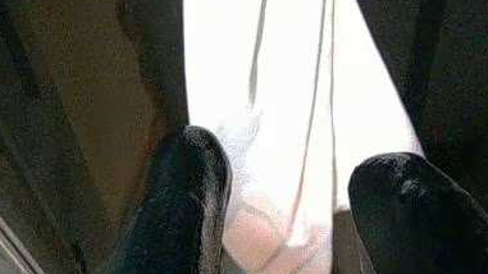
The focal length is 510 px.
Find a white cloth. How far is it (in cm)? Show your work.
Position in the image: (290, 85)
Opposite edges: (188, 104), (377, 52)
Span in pixels = √((377 − 188)² + (104 − 52)²) = 196 px
True span ≈ 13.9 cm
Depth = focal length × true span / span in pixels = 510 × 13.9 / 196 = 36.2 cm
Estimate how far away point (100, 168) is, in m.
0.524
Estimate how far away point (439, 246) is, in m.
0.070
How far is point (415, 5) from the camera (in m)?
0.333
